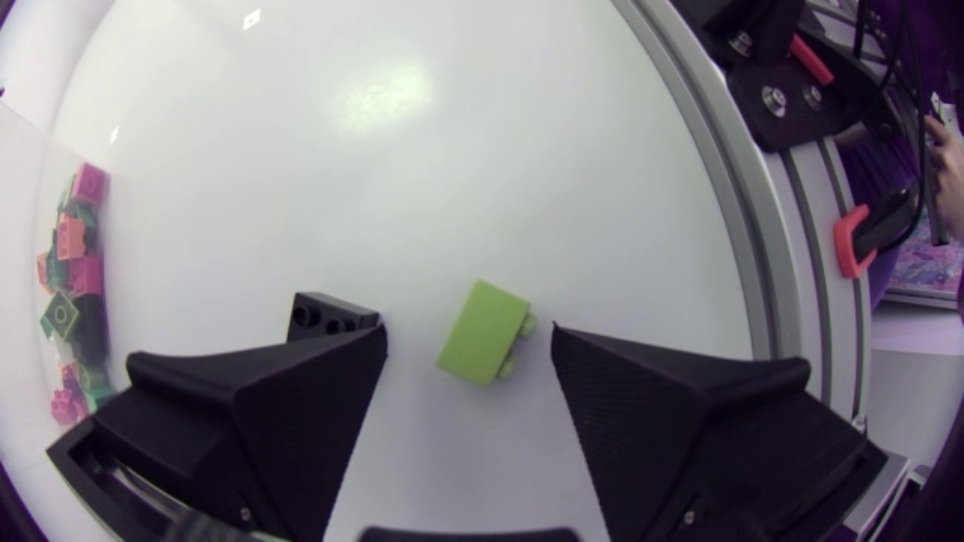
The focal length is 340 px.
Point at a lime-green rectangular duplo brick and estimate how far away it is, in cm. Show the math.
Pixel: (485, 331)
Edge pixels: (466, 380), (510, 292)
Apparent size = sqrt((510 - 466)^2 + (380 - 292)^2) = 98 px
Actual size: about 3.1 cm
Depth = focal length * actual size / apparent size = 340 * 3.1 / 98 = 10.8 cm
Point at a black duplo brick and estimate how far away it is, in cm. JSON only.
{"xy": [332, 316], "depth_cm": 12.1}
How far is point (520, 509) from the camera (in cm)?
12.2
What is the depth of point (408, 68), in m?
0.152
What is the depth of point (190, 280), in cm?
15.0
